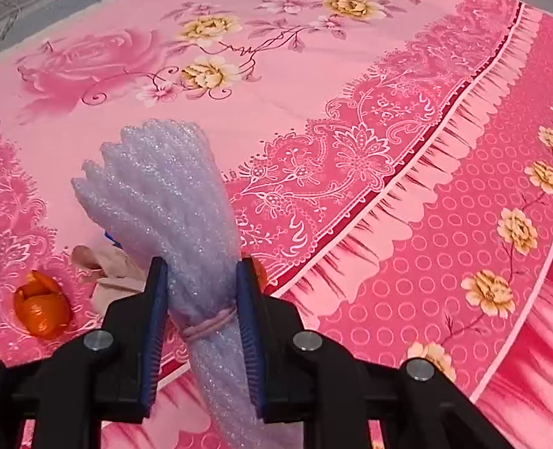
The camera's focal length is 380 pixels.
What's the extra depth of the spot at (25, 28) beyond the spot at (319, 388)? Report lengths in centimetres.

67.3 cm.

Of the spot at (298, 159) and the spot at (378, 391), which lies nearer to the camera?

The spot at (378, 391).

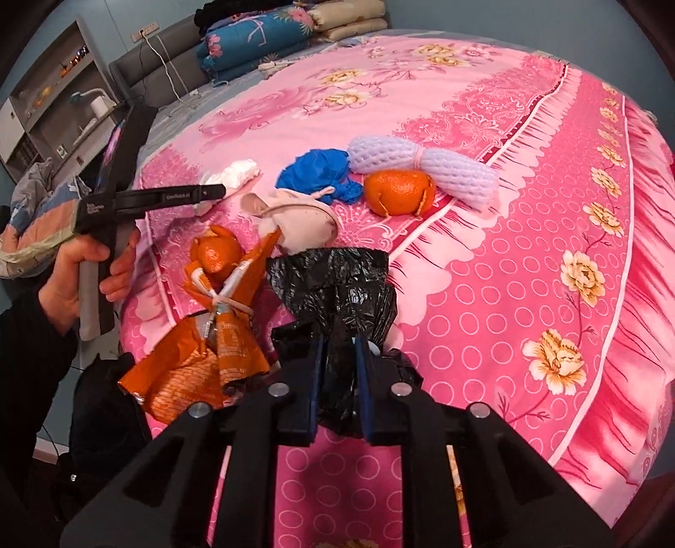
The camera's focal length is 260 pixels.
What's the extra depth of the spot at (151, 98) beyond the spot at (352, 492)? Report lengths in centimetres.

94.1 cm.

Of the spot at (514, 353) and the spot at (388, 212), which lies nearer to the camera?

The spot at (514, 353).

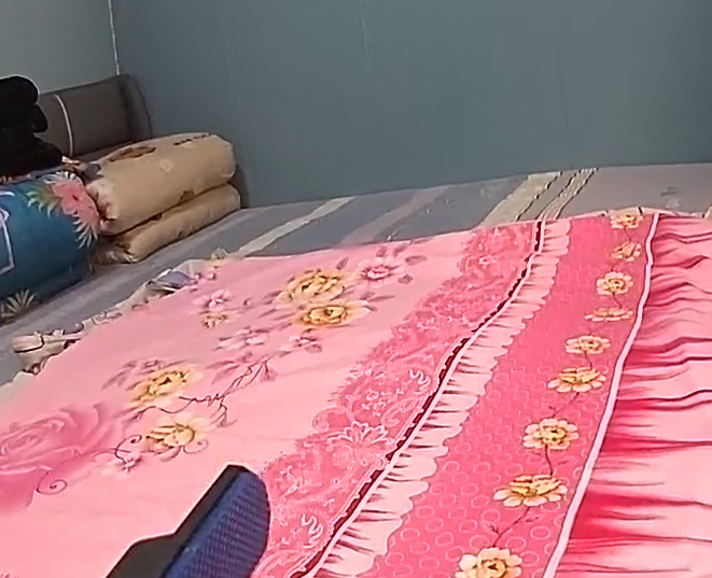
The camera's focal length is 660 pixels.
Of the spot at (543, 194) and the spot at (315, 364), which lies nearer to the camera?

The spot at (315, 364).

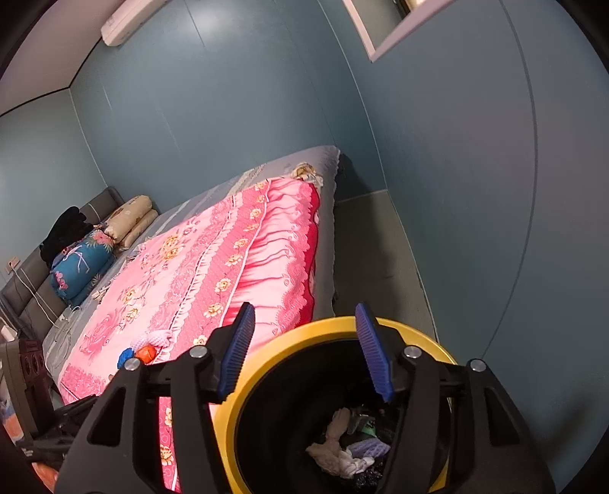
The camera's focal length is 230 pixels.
Of the spot at (315, 368) and the spot at (145, 243), which lies nearer to the camera?

The spot at (315, 368).

